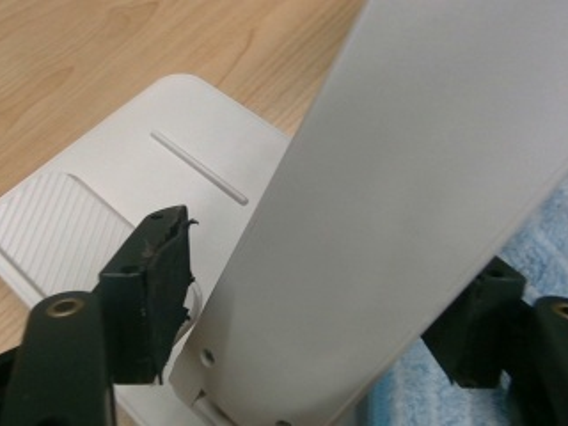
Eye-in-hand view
What's the distance from my viewpoint to pixel (347, 343) (metres)? 0.075 m
Camera-wise, pixel (476, 320) or pixel (536, 224), which is closer? pixel (476, 320)
Estimate the distance between the camera and pixel (355, 389). Use metres. 0.078 m
Along the viewing direction, how far away is pixel (274, 27) (metres)? 0.223 m
Guess how far pixel (403, 139) is from the lens. Use metres. 0.062 m
Let me know the depth of pixel (165, 103). Use metres. 0.195 m
Next, the distance between pixel (274, 27) and pixel (476, 320). Use metres. 0.200 m
